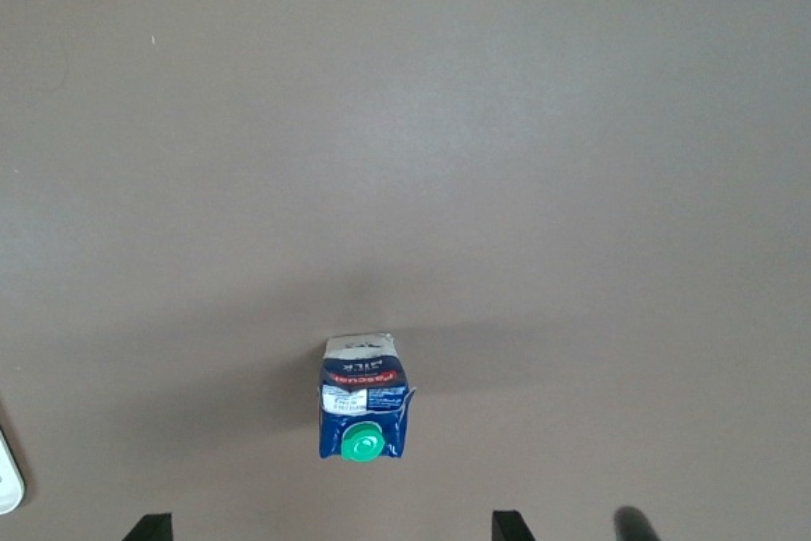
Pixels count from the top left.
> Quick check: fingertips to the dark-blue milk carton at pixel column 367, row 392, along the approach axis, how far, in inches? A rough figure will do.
10 inches
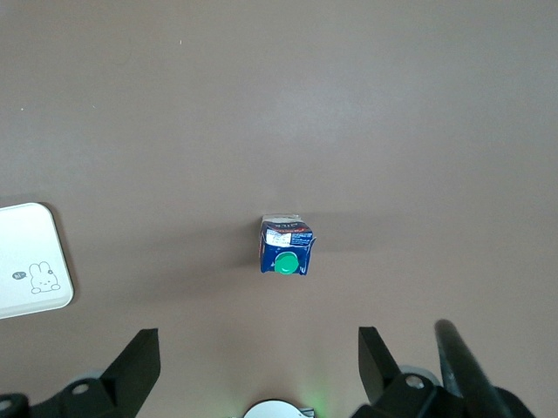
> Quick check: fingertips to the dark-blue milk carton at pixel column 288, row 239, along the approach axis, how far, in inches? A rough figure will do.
12 inches
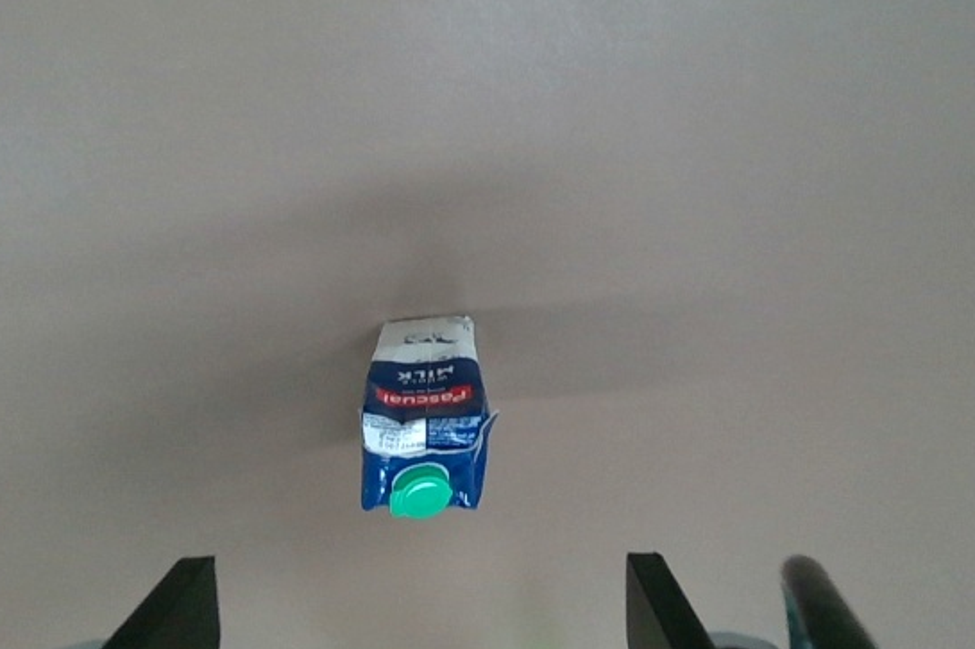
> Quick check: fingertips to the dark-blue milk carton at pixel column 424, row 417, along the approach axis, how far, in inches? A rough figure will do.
9 inches
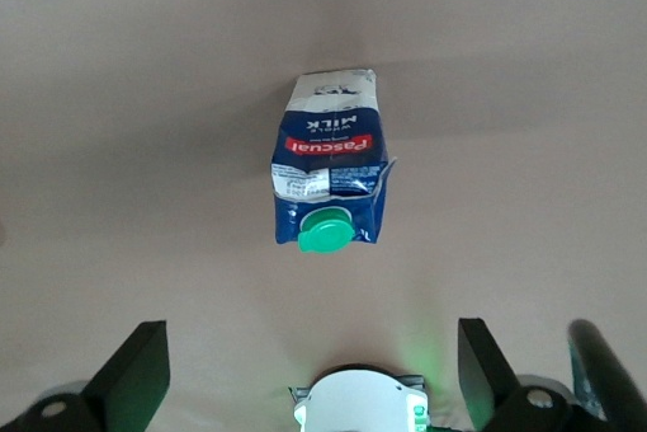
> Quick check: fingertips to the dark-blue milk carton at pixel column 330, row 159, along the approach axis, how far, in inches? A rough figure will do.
6 inches
